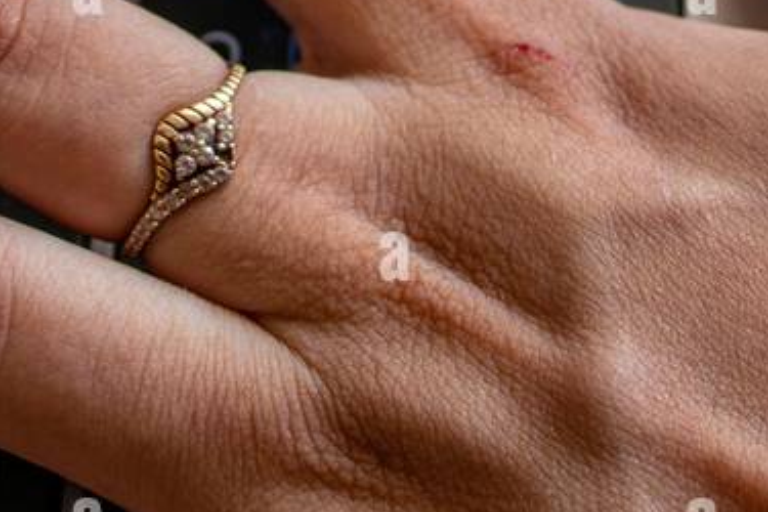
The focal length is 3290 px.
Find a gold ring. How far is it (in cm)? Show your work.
Position in the image: (187, 158)
Edges: (132, 259), (242, 64)
Apparent size = sqrt((242 - 132)**2 + (259 - 64)**2) = 224 px
Actual size ~ 2.1 cm
Depth = focal length * actual size / apparent size = 3290 * 2.1 / 224 = 30.8 cm
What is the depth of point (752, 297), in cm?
30.1
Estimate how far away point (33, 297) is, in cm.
29.7
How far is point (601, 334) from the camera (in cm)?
30.0
